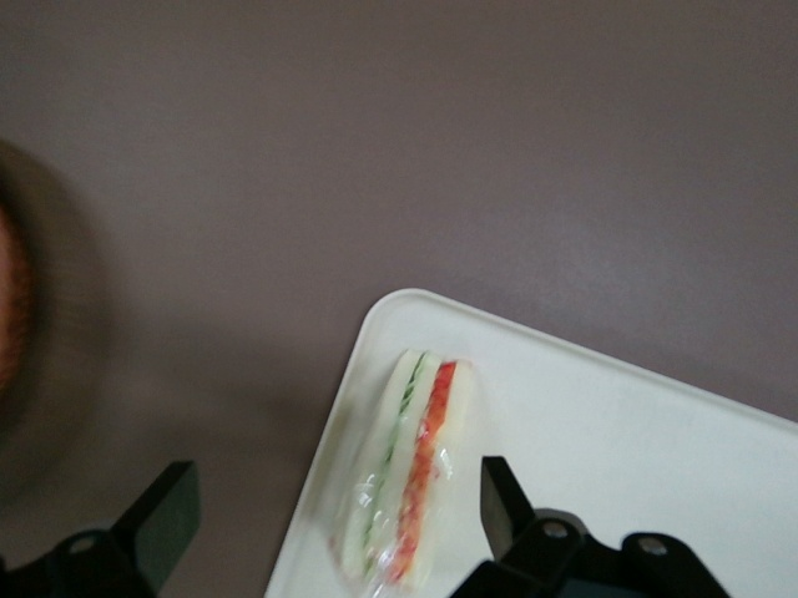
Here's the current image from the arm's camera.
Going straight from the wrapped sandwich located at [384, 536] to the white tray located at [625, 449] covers 6.7 inches.
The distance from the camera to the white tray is 12.7 inches.
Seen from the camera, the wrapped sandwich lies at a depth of 12.5 inches.
